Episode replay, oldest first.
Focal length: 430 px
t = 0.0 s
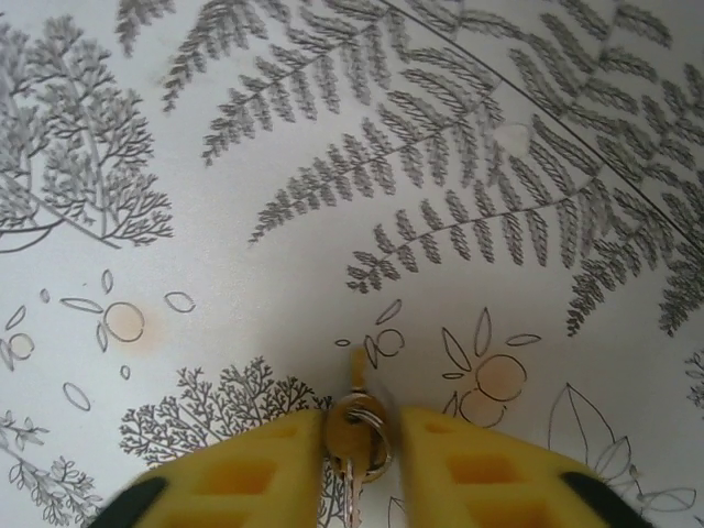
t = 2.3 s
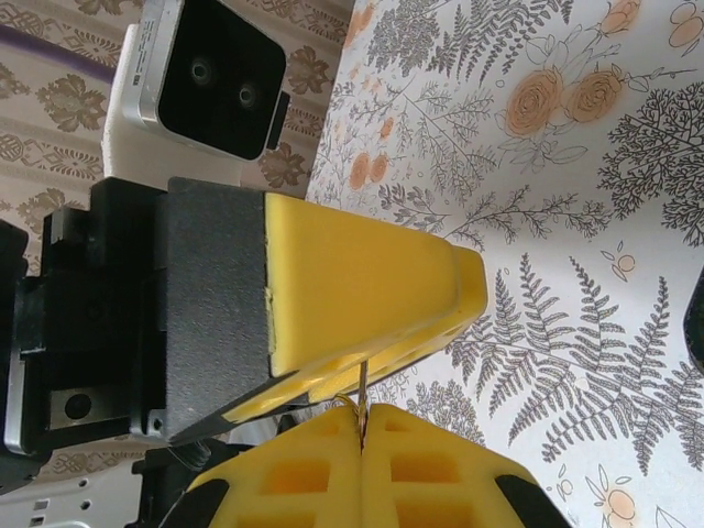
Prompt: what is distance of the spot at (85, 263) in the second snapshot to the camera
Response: 0.11 metres

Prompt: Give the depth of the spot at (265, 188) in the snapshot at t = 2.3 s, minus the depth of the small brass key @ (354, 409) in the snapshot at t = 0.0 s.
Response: 0.55 metres

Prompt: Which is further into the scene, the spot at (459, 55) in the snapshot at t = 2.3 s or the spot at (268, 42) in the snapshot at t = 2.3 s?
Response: the spot at (459, 55) in the snapshot at t = 2.3 s

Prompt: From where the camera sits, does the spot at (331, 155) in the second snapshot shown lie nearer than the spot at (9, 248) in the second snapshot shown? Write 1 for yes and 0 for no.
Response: 0

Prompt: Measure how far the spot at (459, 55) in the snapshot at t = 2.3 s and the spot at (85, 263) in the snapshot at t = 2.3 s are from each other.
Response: 0.31 metres

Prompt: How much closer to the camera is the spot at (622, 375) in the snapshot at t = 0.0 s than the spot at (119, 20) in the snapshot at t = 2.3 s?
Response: 0.44 metres

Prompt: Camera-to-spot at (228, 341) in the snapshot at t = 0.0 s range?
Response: 0.09 metres

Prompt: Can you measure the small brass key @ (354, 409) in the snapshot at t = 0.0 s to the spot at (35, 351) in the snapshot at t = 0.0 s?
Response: 0.07 metres

